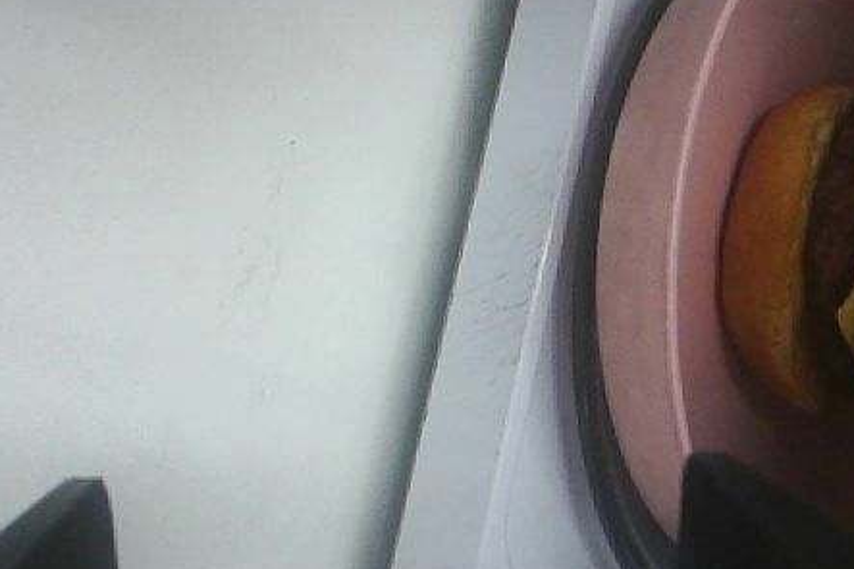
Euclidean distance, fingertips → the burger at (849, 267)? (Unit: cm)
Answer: 20.1
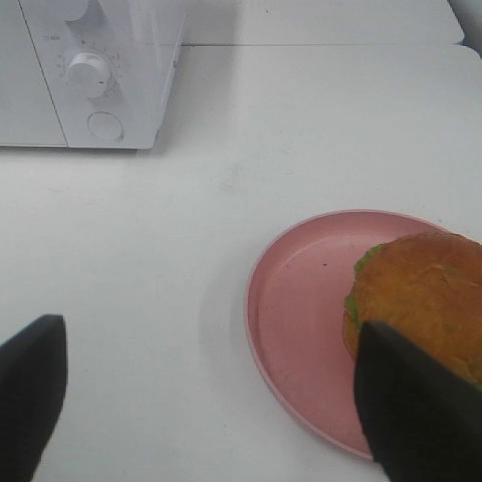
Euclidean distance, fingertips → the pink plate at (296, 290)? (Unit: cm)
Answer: 30.0
